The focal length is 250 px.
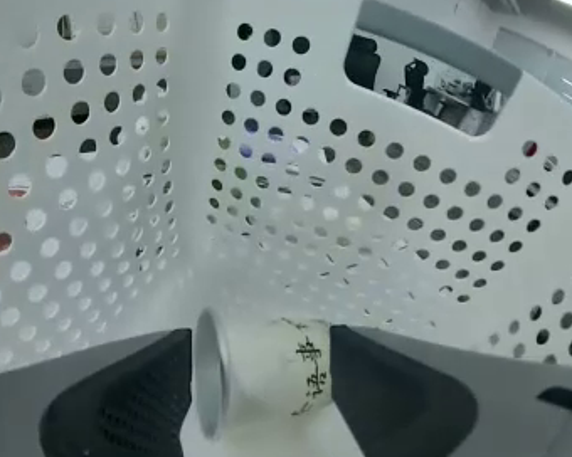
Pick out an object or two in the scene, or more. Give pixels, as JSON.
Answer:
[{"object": "cup", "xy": [266, 368]}]

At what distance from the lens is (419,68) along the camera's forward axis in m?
2.430

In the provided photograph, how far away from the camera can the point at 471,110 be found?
132.73 inches

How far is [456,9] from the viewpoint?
8.820ft

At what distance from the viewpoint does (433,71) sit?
3352 millimetres

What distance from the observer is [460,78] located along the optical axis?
344.6 cm

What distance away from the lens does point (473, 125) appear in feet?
11.038
